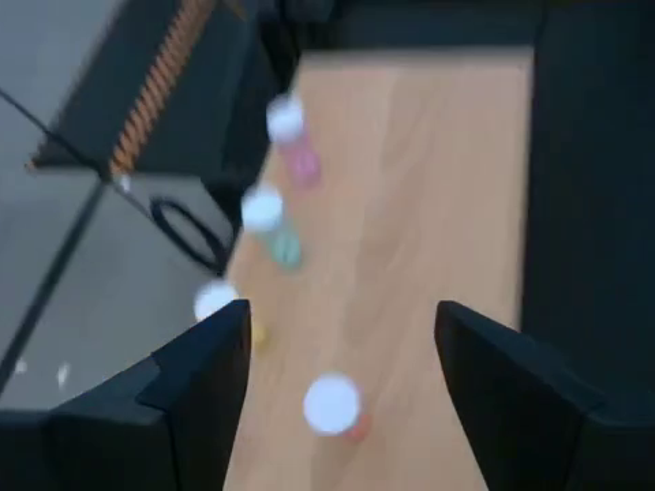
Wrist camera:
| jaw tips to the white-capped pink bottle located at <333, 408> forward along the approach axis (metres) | 0.073 |
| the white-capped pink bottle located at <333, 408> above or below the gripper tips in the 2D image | below |
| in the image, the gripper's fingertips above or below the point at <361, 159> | below |
